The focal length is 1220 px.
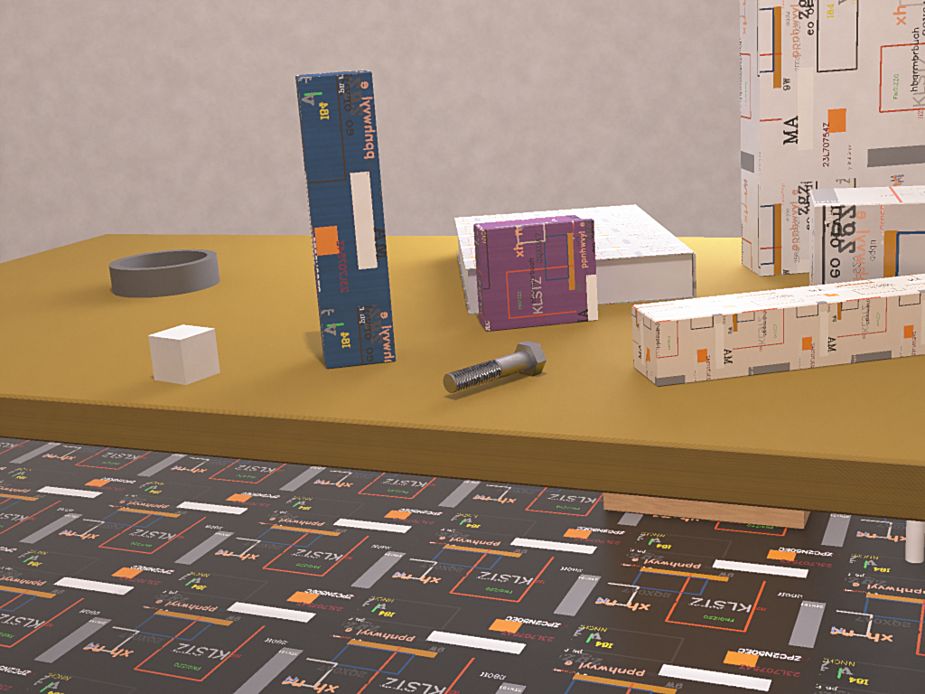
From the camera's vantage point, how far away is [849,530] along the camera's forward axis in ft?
6.85

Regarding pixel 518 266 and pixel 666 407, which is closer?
pixel 666 407

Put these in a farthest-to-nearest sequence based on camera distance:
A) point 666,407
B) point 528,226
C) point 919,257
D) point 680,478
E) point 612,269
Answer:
point 612,269 > point 528,226 > point 919,257 > point 666,407 > point 680,478

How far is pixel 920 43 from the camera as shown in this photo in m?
0.91

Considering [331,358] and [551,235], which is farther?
[551,235]

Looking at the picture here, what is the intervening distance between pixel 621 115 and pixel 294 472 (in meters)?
2.21

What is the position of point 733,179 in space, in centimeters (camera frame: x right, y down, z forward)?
(96.1, -59.5, 434.5)

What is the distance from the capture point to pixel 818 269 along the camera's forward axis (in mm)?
778

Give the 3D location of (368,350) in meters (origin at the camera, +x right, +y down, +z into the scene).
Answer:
(-0.060, 0.002, 0.775)

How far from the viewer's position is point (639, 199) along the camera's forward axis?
434.2 centimetres

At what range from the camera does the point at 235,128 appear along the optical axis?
4.19m

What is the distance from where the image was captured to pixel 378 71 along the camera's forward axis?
13.699ft

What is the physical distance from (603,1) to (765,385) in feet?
12.12

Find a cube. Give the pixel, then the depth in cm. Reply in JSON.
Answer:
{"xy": [184, 354], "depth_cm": 75.8}

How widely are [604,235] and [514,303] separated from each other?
0.17 meters

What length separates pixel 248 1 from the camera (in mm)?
4092

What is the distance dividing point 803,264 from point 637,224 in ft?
0.47

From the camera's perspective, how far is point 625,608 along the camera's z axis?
73.62 inches
